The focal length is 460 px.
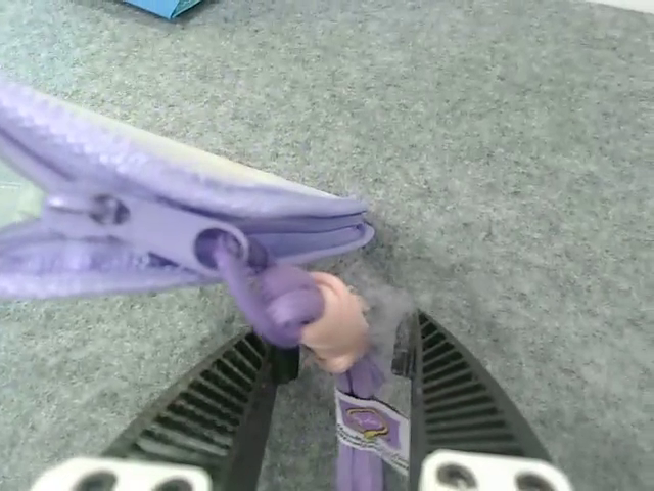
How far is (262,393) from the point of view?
10.1 centimetres

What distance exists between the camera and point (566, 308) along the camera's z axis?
22.0 centimetres

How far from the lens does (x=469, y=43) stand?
1.118ft

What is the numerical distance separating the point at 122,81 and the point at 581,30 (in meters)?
0.35

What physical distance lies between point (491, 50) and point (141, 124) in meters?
0.26

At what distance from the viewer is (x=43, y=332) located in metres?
0.25

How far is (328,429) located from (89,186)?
6.31 inches

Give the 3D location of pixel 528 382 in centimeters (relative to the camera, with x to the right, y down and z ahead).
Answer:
(8.4, 6.0, 20.3)

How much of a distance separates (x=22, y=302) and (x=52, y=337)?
35mm

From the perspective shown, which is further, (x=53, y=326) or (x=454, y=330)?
(x=53, y=326)

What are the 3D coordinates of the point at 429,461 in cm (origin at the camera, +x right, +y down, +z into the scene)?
(1.5, 3.5, 7.5)

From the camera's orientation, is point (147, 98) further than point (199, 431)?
Yes

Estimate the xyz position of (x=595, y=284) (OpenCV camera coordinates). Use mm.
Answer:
(125, 19, 225)

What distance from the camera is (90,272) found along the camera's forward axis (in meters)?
0.07

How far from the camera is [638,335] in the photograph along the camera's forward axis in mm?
209

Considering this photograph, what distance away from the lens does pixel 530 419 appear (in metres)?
0.19

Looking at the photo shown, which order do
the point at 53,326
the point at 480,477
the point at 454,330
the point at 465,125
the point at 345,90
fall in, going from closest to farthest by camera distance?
the point at 480,477 → the point at 454,330 → the point at 53,326 → the point at 465,125 → the point at 345,90

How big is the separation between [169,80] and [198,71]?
0.079ft

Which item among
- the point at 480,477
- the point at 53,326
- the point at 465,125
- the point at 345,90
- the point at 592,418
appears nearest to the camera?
the point at 480,477

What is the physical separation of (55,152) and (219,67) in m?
0.32

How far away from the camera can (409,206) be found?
26.5 cm

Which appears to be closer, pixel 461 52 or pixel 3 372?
pixel 3 372

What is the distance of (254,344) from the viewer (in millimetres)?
114
